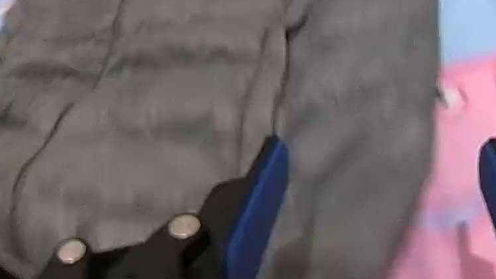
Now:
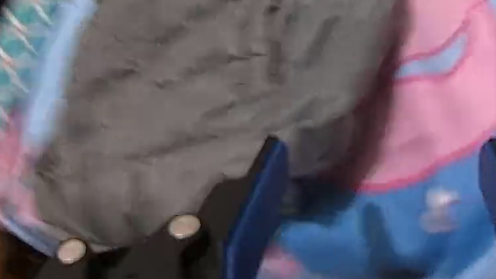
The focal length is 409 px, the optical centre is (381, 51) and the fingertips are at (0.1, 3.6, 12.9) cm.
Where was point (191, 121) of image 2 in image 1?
[146, 184]
